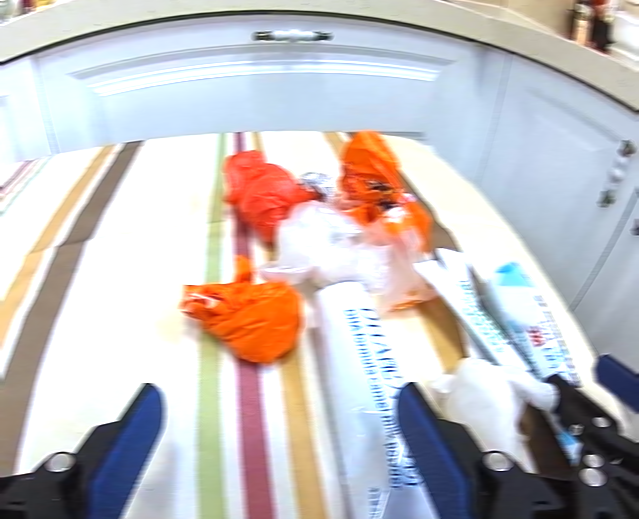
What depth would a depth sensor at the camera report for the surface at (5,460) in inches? 4.2 in
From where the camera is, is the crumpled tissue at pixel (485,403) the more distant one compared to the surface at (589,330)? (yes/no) no
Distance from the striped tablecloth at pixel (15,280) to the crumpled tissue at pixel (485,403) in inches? 12.3 in
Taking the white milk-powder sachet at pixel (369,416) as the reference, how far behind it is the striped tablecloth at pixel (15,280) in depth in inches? 2.6 in
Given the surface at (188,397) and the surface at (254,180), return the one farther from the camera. the surface at (254,180)
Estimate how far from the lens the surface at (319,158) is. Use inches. 15.1 in
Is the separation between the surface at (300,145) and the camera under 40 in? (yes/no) yes
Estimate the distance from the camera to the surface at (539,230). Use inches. 24.2 in
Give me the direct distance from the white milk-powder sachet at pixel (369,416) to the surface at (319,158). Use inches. 11.8 in
